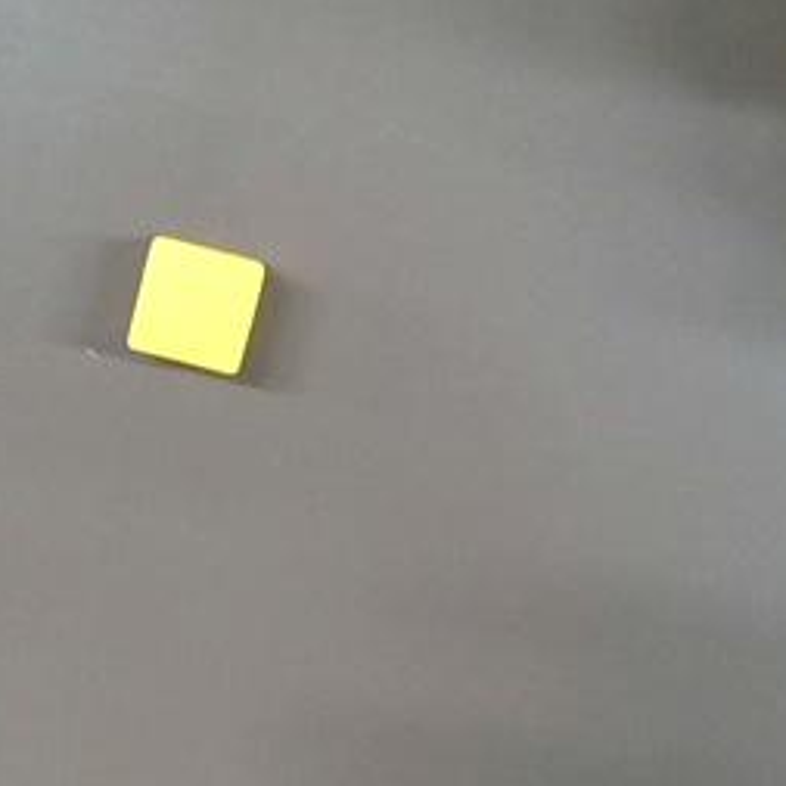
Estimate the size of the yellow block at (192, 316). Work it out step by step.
True size: about 4.9 cm
Edges: (181, 360), (211, 249)
Size in pixels = sqrt((211 - 181)^2 + (360 - 249)^2) = 115 px
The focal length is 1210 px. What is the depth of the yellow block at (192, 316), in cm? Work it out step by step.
Depth = focal length * true size / size in pixels = 1210 * 4.9 / 115 = 51.6 cm
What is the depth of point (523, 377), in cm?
57.0
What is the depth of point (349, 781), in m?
0.616
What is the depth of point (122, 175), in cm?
55.2
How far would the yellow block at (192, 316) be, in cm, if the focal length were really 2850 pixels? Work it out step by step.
Depth = focal length * true size / size in pixels = 2850 * 4.9 / 115 = 121.4 cm
